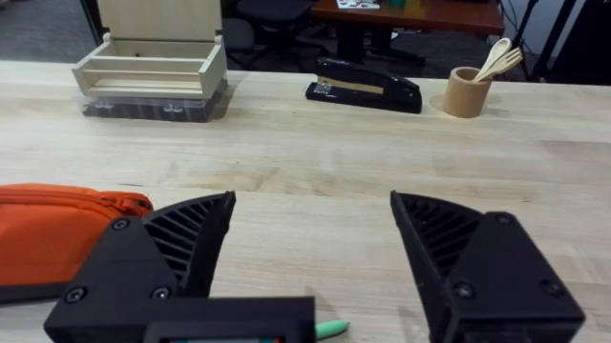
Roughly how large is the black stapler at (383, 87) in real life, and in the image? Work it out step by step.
Actual size ≈ 15.8 cm
Edges: (318, 78), (419, 92)
Size in the image = sqrt((419 - 318)^2 + (92 - 78)^2) = 102 px
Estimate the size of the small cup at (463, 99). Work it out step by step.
Actual size ≈ 7.8 cm
Edges: (459, 116), (473, 68)
Size in the image = sqrt((473 - 459)^2 + (116 - 68)^2) = 50 px
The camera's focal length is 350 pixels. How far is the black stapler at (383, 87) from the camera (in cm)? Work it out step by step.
Distance = focal length * actual size / size in the image = 350 * 15.8 / 102 = 54.2 cm
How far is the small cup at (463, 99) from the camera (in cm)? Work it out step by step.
Distance = focal length * actual size / size in the image = 350 * 7.8 / 50 = 54.6 cm
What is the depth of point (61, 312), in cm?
10.3
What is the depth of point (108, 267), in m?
0.12
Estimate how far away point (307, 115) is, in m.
0.54
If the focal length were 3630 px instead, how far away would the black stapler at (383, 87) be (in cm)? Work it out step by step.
Distance = focal length * actual size / size in the image = 3630 * 15.8 / 102 = 562.3 cm
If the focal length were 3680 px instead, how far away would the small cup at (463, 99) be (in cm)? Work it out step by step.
Distance = focal length * actual size / size in the image = 3680 * 7.8 / 50 = 574.1 cm
